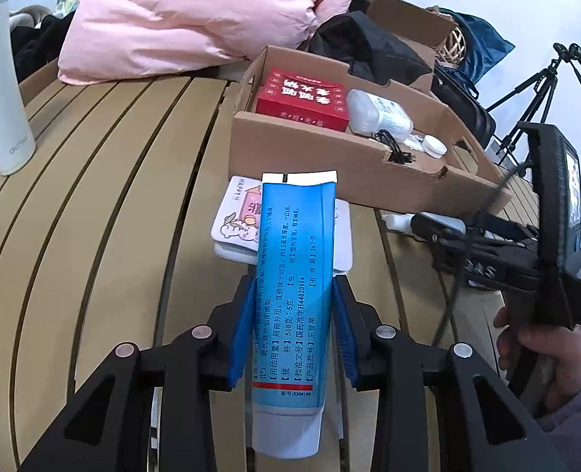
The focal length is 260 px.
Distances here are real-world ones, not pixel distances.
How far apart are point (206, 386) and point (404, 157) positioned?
29.4 centimetres

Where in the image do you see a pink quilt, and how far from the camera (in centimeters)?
[175, 16], 21.4 centimeters

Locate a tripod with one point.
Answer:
(539, 87)

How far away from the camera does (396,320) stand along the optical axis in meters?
0.18

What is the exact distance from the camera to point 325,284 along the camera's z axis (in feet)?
0.36

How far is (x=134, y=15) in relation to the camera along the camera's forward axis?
0.20m

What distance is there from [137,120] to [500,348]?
41.3 cm

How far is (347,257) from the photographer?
188 mm

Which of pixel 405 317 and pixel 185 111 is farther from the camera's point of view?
pixel 185 111

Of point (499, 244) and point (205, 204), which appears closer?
point (499, 244)

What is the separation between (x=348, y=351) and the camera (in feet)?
0.26

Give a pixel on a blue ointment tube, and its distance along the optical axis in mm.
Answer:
(293, 284), 111 mm

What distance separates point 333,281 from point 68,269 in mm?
180

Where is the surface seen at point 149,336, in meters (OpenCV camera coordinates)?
(-0.086, 0.063, 0.137)

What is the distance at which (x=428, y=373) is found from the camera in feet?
0.21

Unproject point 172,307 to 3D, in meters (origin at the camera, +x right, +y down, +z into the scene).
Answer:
(-0.074, 0.046, 0.151)

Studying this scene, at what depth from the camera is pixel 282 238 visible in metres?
0.12

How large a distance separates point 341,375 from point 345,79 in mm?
348

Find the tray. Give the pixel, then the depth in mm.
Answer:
(294, 148), 187 mm

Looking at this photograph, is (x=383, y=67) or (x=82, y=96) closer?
(x=82, y=96)

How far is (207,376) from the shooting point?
0.217 feet
